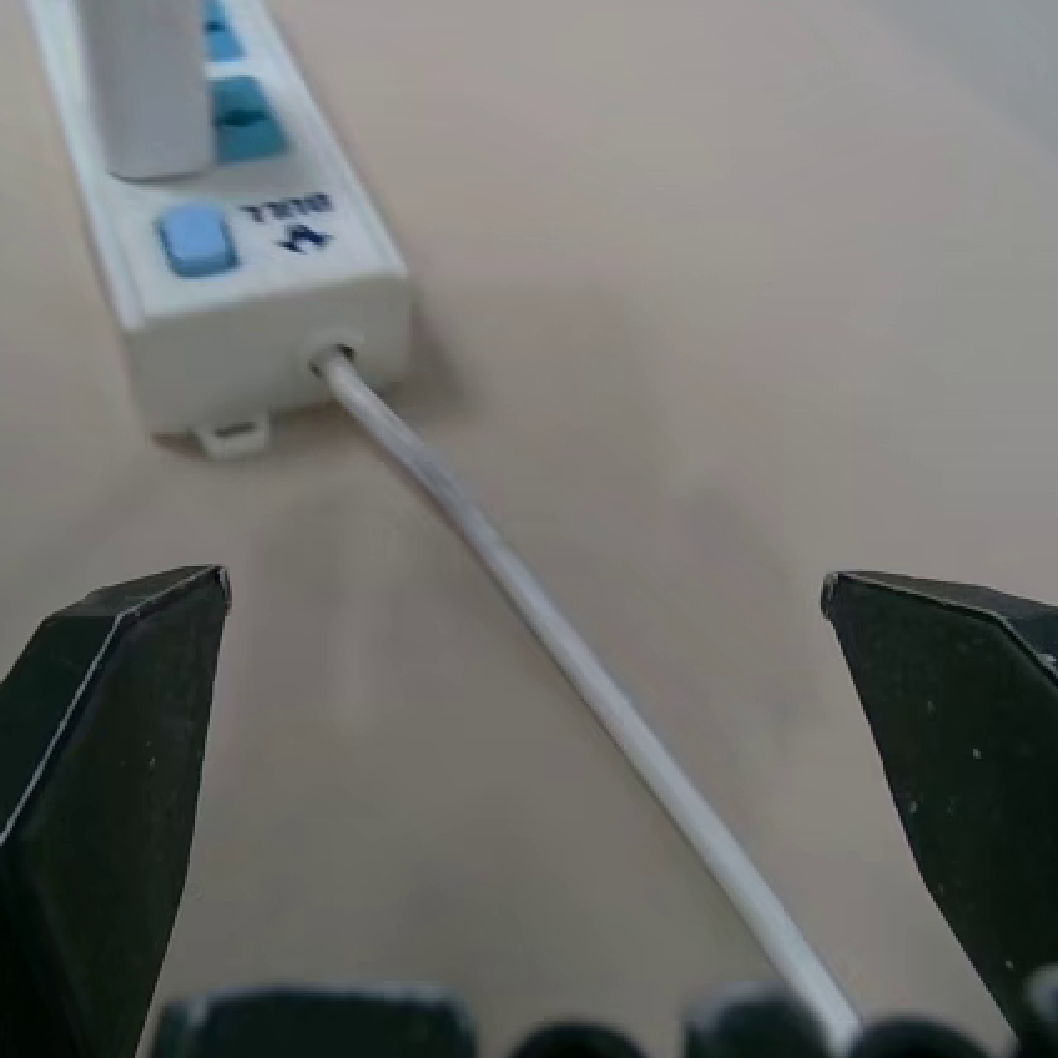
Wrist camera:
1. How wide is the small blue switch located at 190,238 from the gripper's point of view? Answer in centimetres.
Close to 1.3 centimetres.
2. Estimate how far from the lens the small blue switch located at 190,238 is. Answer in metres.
Looks like 0.189 metres.
